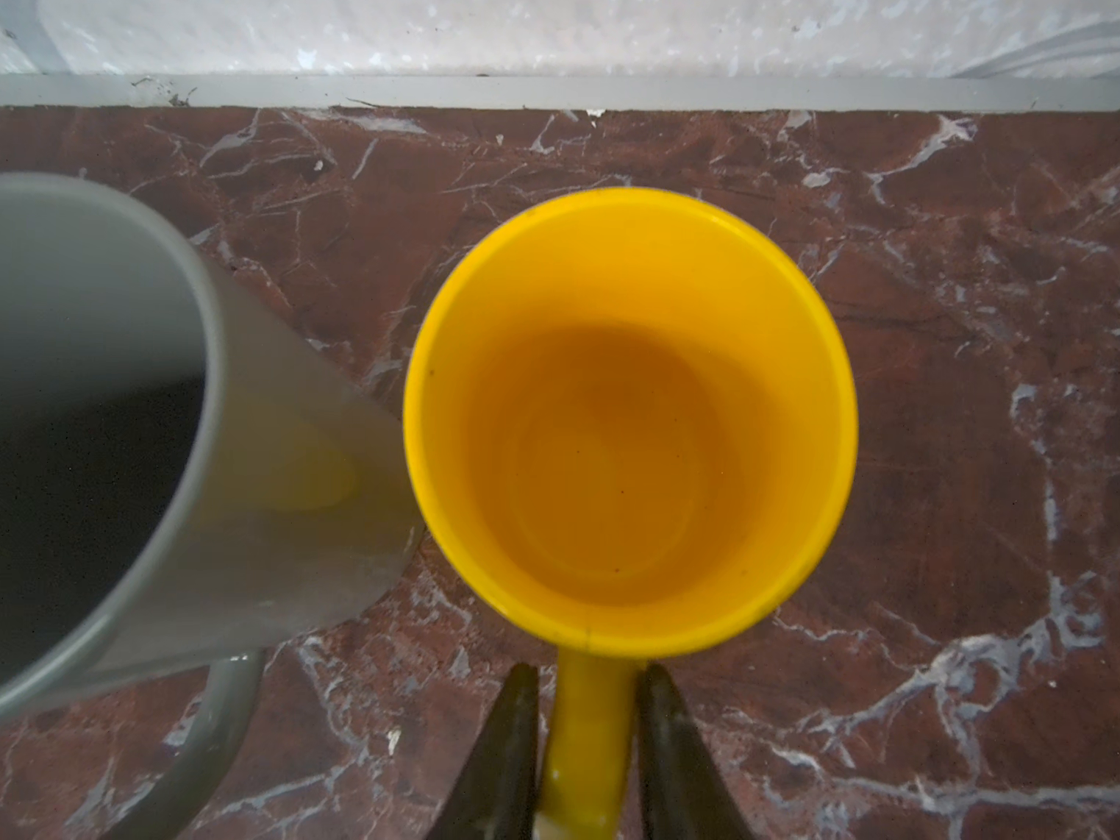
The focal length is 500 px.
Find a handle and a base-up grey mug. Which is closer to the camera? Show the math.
Handle: pixel (602, 719), depth ~ 7.9 cm
Base-up grey mug: pixel (58, 446), depth ~ 11.6 cm
Comparison: 7.9 < 11.6
Closer: handle
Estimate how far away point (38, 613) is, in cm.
10.3
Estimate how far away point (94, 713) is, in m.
0.16
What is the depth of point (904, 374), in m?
0.20
